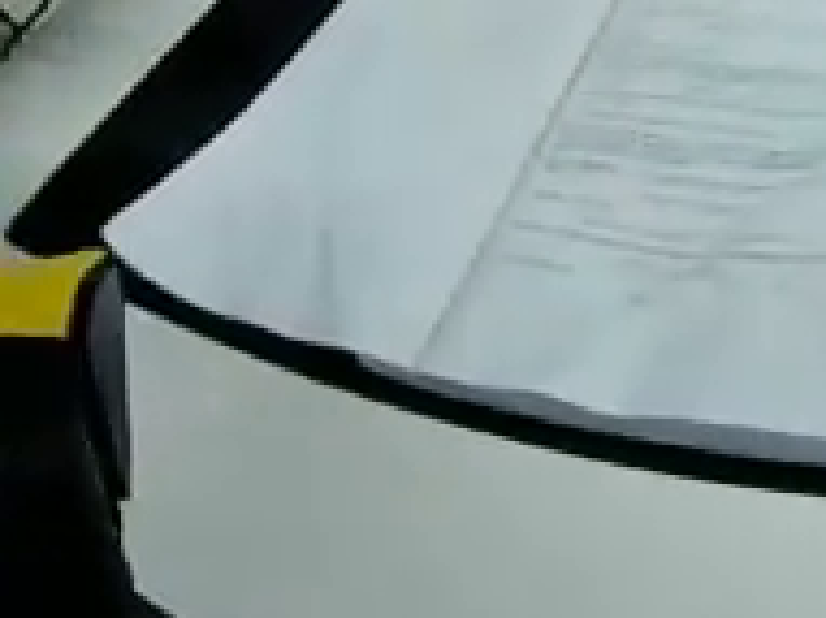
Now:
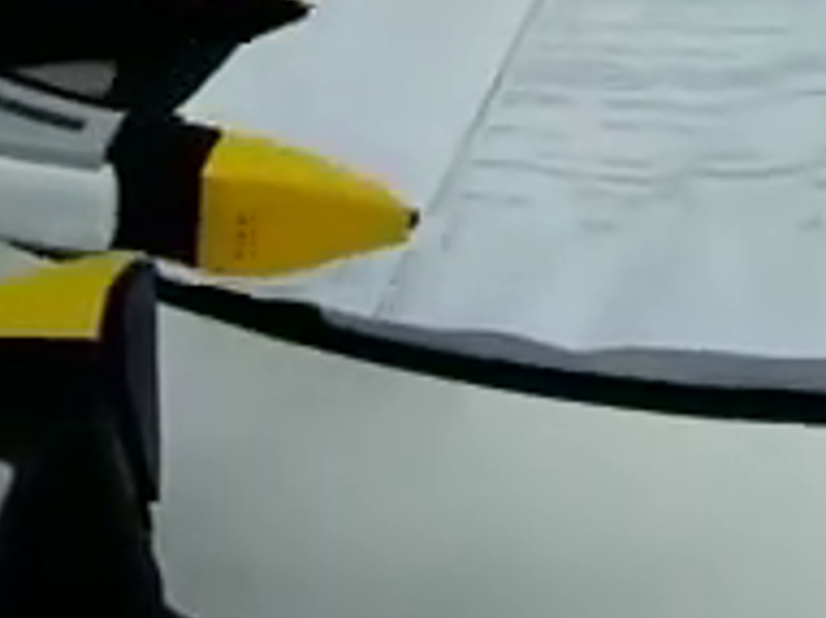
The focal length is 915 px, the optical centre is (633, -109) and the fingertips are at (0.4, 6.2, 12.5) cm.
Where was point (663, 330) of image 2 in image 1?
[693, 402]
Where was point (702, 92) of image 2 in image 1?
[741, 172]
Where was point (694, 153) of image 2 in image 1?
[730, 232]
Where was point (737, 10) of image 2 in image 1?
[777, 92]
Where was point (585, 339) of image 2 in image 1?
[619, 405]
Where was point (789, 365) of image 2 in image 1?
[811, 442]
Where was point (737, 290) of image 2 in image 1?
[766, 370]
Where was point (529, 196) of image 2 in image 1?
[569, 263]
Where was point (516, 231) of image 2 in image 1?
[555, 296]
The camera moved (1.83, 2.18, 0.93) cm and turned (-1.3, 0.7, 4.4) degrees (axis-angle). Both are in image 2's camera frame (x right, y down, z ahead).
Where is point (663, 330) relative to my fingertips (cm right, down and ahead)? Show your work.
Match in image 1: (693, 402)
Lens distortion: too large to triangulate
Depth ≈ 23.7 cm
Right of the camera ≈ 0.9 cm
Down from the camera ≈ 12.4 cm
From the fingertips = (right, down, depth) − fingertips = (0.9, 12.4, 23.7) − (0.4, 6.2, 12.5) = (0.5, 6.2, 11.2) cm
Between the fingers? no
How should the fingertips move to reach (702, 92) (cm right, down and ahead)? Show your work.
Match in image 1: (741, 172)
Lens distortion: too large to triangulate
Depth ≈ 32.0 cm
Right of the camera ≈ 2.5 cm
Down from the camera ≈ 7.2 cm
From the fingertips = (right, down, depth) − fingertips = (2.5, 7.2, 32.0) − (0.4, 6.2, 12.5) = (2.1, 1.0, 19.5) cm
Between the fingers? no
